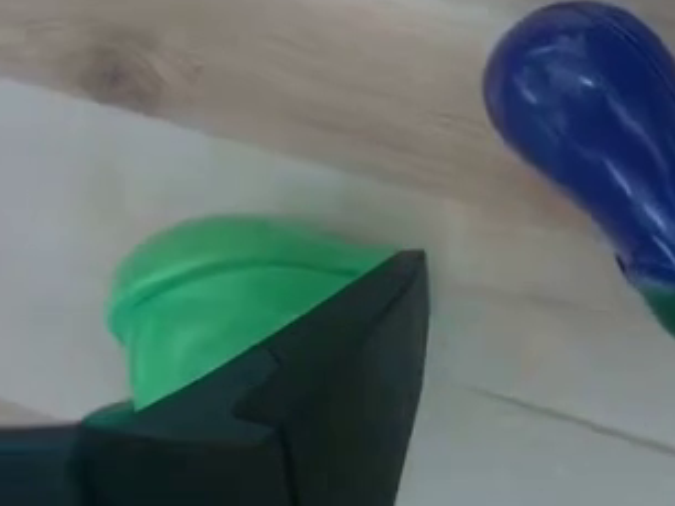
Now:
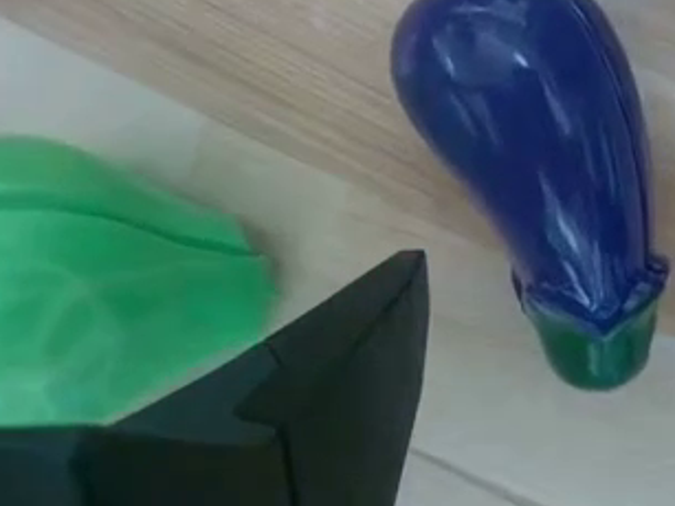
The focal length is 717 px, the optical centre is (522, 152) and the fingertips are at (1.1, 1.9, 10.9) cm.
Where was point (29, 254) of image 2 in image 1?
[244, 304]
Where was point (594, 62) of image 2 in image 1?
[648, 73]
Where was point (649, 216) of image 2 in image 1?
out of view
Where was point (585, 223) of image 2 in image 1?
[666, 204]
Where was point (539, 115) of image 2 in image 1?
[610, 123]
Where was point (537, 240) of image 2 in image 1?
[630, 225]
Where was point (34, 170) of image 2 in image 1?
[229, 240]
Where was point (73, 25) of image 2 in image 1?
[229, 119]
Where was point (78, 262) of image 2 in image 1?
[278, 304]
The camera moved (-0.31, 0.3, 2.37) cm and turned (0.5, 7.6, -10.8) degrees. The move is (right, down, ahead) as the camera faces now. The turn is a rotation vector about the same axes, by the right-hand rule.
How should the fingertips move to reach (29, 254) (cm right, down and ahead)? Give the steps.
Same point in image 1: (244, 304)
Lens distortion: small
With the camera's turn undone = (244, 304) rotated by (-0.5, -7.6, 10.8) degrees = (101, 253)
Disparity in x = 101 - 29 = 72 px
Pixels from centre = 101 - 522 = -421 px
Depth = (focal length × move right - pixels from centre × move ahead) / disparity = (717 × (-0.31) - (-421) × 2.37) / 72 = (-222.27 - (-997.77)) / 72 = 775.5 / 72 = 10.8 cm
Right of the camera = (x - centre x) × depth / focal length = (29 - 522) × 10.8 / 717 = -7.4 cm
Down from the camera = (y - centre y) × depth / focal length = (254 - 152) × 10.8 / 717 = 1.5 cm
From the fingertips = (right, down, depth) - fingertips = (-7.4, 1.5, 10.8) - (1.1, 1.9, 10.9) = (-8.5, -0.4, -0.1) cm
Between the fingers? no
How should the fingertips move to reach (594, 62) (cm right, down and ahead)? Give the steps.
Same point in image 1: (648, 73)
Lens distortion: small
With the camera's turn undone = (648, 73) rotated by (-0.5, -7.6, 10.8) degrees = (564, 96)
Disparity in y = 96 - 62 = 34 px
Pixels from centre = 96 - 152 = -56 px
Depth = (focal length × move down - pixels from centre × move ahead) / disparity = (717 × 0.3 - (-56) × 2.37) / 34 = (215.1 - (-132.72)) / 34 = 347.82 / 34 = 10.2 cm
Right of the camera = (x - centre x) × depth / focal length = (594 - 522) × 10.2 / 717 = 1.0 cm
Down from the camera = (y - centre y) × depth / focal length = (62 - 152) × 10.2 / 717 = -1.3 cm
From the fingertips = (right, down, depth) - fingertips = (1.0, -1.3, 10.2) - (1.1, 1.9, 10.9) = (-0.1, -3.2, -0.7) cm
Between the fingers? no
